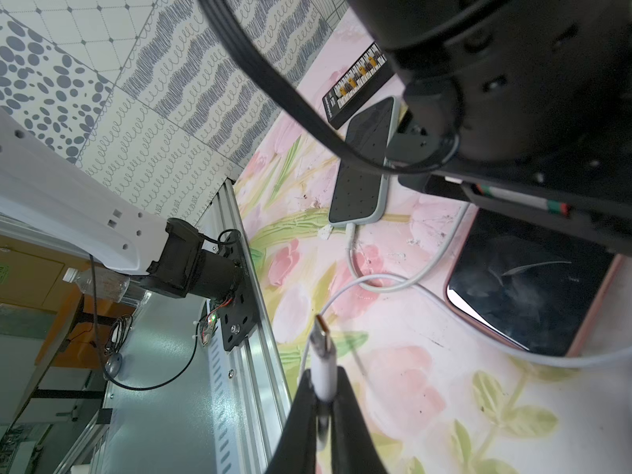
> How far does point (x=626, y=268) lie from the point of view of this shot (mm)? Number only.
139
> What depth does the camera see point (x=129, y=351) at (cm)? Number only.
69.5
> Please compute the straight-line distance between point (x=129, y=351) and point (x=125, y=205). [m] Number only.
0.567
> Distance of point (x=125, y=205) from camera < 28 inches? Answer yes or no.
Yes
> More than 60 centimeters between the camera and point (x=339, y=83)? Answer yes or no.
No
